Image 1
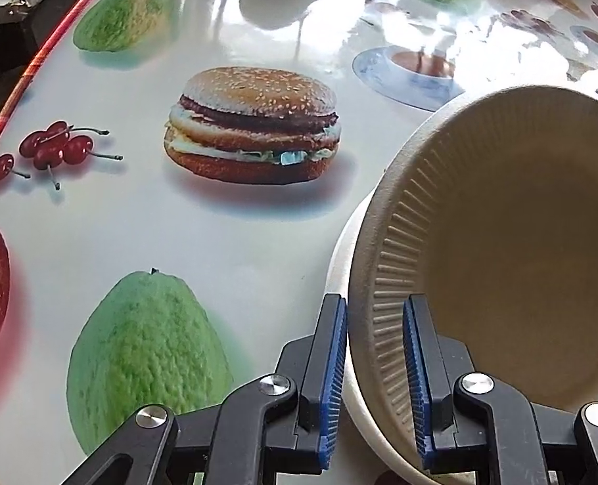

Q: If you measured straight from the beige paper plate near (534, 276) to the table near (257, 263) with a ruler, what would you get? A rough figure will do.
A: 115 mm
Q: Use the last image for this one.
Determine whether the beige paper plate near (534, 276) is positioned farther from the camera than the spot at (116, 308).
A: no
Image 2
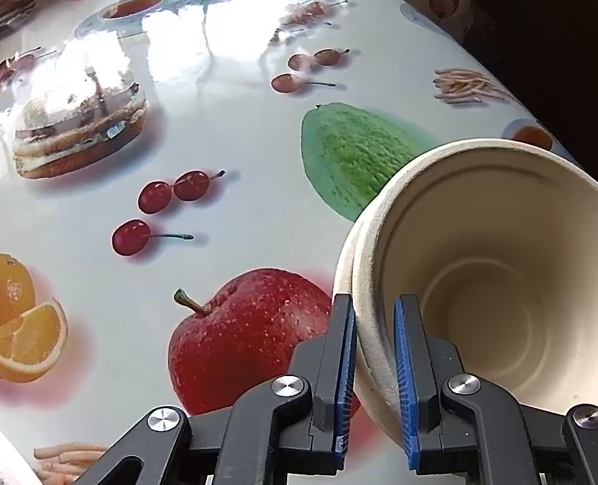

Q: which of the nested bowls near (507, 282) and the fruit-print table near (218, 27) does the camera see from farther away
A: the fruit-print table
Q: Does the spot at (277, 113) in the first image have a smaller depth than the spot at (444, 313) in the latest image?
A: no
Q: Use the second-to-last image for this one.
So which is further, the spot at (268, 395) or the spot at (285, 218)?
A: the spot at (285, 218)
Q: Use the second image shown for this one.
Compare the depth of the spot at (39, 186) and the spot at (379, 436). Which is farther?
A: the spot at (39, 186)
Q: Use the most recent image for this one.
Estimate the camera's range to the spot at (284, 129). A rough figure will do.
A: 231 mm
